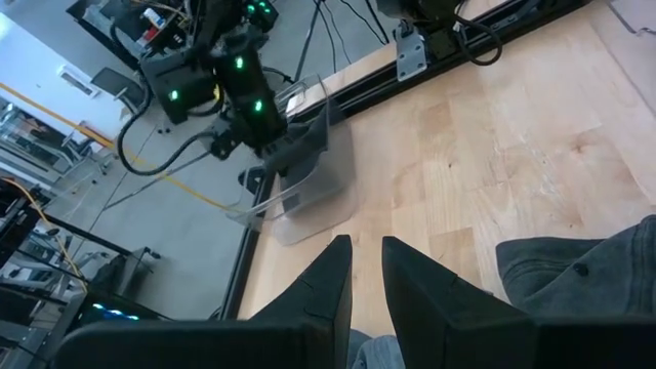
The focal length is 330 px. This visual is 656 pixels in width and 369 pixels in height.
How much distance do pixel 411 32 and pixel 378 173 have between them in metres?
0.301

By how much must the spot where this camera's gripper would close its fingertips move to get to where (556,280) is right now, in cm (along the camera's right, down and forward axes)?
(14.7, 4.5, 11.9)

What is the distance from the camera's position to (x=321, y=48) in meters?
3.281

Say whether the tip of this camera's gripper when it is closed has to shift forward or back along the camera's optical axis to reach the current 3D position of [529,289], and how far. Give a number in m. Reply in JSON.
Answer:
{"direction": "forward", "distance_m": 0.129}

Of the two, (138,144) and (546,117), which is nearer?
(546,117)

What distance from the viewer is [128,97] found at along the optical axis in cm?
512.6

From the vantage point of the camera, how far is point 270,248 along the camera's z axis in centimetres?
54.1

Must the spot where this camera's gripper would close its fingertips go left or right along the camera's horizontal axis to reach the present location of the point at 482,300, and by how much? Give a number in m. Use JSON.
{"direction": "right", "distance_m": 0.019}

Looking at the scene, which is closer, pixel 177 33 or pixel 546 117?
pixel 546 117

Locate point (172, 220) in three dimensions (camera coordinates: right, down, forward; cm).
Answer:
(-151.0, 31.6, 316.0)

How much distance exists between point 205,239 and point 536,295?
2.622 meters

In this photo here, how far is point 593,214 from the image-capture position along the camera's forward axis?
292mm

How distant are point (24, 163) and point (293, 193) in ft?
19.734

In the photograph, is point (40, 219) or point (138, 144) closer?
point (40, 219)

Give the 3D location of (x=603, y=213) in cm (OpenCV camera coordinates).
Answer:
(23.9, 2.3, 28.8)

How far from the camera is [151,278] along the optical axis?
273.9 cm

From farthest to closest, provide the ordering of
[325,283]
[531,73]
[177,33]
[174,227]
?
[177,33] → [174,227] → [531,73] → [325,283]

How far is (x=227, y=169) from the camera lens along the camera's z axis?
10.160 ft

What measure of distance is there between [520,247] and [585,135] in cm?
16.0

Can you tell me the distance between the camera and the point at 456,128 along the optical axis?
1.464ft

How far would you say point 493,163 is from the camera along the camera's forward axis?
383 mm

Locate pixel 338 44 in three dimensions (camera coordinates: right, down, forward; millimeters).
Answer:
(76, -1338, 3090)

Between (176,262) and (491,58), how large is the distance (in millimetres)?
2717

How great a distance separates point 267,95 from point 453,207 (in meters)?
0.259

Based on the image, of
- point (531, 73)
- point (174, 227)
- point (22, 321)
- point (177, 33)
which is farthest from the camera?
point (177, 33)

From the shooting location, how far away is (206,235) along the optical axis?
8.563 ft

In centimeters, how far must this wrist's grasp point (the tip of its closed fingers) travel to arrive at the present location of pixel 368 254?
31.7
